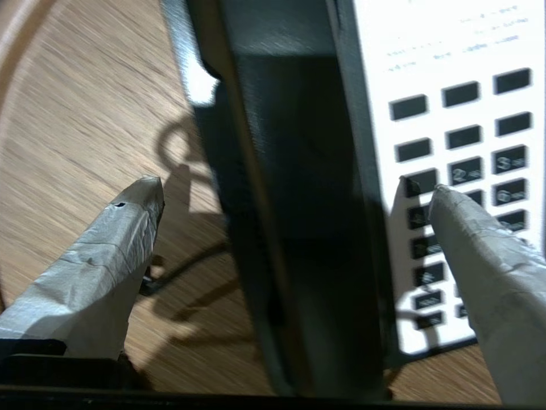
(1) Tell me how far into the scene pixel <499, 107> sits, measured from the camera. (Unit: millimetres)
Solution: 155 millimeters.
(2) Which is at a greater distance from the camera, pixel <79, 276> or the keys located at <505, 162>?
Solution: The keys located at <505, 162>.
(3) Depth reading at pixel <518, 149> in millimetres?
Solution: 161 millimeters.
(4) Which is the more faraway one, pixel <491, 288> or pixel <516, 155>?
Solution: Pixel <516, 155>.
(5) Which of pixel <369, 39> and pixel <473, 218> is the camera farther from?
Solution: Pixel <369, 39>.
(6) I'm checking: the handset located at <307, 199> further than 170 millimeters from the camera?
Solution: No.
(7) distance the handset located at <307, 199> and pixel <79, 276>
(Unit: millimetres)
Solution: 70 millimeters.
